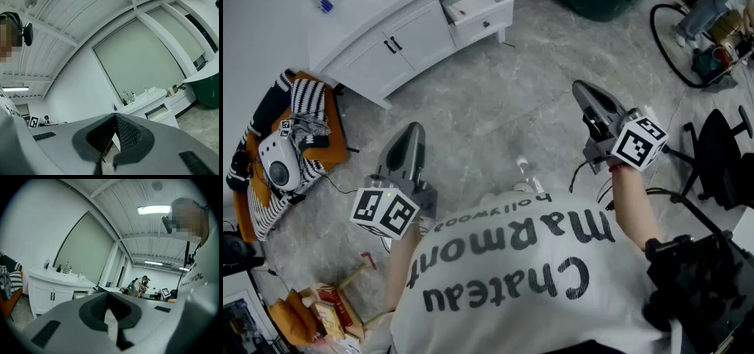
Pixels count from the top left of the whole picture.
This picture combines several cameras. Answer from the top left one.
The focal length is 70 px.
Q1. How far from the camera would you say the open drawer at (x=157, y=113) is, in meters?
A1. 0.74

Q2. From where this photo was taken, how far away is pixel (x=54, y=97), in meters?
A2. 2.56

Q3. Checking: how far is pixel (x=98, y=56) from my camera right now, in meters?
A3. 1.72

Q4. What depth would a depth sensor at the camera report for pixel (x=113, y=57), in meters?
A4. 1.56

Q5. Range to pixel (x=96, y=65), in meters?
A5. 1.56

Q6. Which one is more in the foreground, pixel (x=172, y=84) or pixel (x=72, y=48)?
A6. pixel (x=172, y=84)

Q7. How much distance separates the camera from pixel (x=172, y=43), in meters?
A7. 0.84

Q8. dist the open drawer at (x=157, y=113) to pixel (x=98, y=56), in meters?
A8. 1.82

